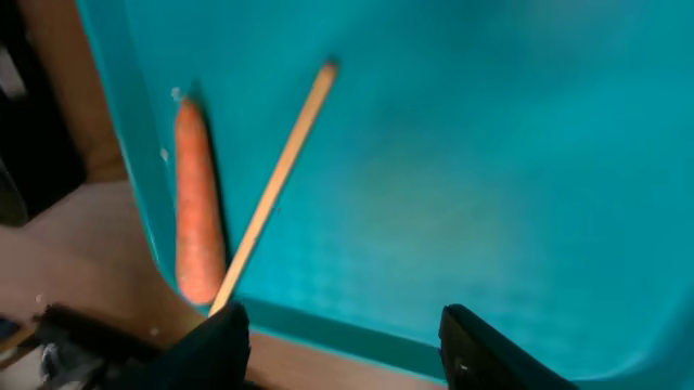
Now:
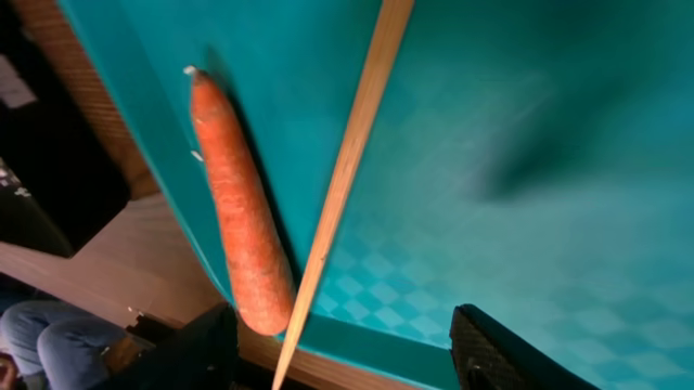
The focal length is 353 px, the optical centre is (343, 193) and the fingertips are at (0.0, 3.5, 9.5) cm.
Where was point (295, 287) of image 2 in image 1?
[226, 265]
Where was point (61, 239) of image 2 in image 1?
[22, 205]
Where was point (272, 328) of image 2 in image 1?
[204, 295]
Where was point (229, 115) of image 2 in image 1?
[201, 129]
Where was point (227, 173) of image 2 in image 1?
[193, 171]
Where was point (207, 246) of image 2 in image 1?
[157, 228]
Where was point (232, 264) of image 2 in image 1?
[181, 240]
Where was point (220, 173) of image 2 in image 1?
[188, 171]
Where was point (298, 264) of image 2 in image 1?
[231, 248]
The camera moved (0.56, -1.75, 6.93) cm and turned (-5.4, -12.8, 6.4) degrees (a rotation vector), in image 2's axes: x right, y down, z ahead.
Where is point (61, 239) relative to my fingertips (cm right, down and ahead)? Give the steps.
In image 1: (22, 205)
Lens distortion: small
Corrected for the turn = (22, 205) rotated by (5.4, 12.8, -6.4) degrees = (145, 199)
Parallax in x = 145 − 61 = 84 px
Pixels from centre = 145 − 343 = -198 px
Depth = (focal length × move right − pixels from centre × move ahead) ÷ parallax = (353 × 0.56 − (-198) × 6.93) ÷ 84 = (197.68 − (-1372.14)) ÷ 84 = 1569.82 ÷ 84 = 18.7 cm
Right of the camera ≈ -15.2 cm
Down from the camera ≈ 2.5 cm
From the fingertips = (right, down, depth) − fingertips = (-15.2, 2.5, 18.7) − (0.0, 3.5, 9.5) = (-15.2, -1.0, 9.2) cm
Would the fingertips close on that exact spot? no
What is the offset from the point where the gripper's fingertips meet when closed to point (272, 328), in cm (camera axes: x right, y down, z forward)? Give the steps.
In image 1: (204, 295)
Lens distortion: small
Corrected for the turn = (204, 295) rotated by (5.4, 12.8, -6.4) degrees = (300, 265)
Parallax in y = 265 − 328 = -63 px
Pixels from centre = 265 − 193 = 72 px
Depth = (focal length × move down − pixels from centre × move ahead) ÷ parallax = (353 × (-1.75) − 72 × 6.93) ÷ (-63) = (-617.75 − 498.96) ÷ (-63) = -1116.71 ÷ (-63) = 17.7 cm
Right of the camera = (x − centre x) × depth ÷ focal length = (272 − 343) × 17.7 ÷ 353 = -3.6 cm
Down from the camera = (y − centre y) × depth ÷ focal length = (328 − 193) × 17.7 ÷ 353 = 6.8 cm
From the fingertips = (right, down, depth) − fingertips = (-3.6, 6.8, 17.7) − (0.0, 3.5, 9.5) = (-3.6, 3.3, 8.2) cm
Would the fingertips close on that exact spot? no
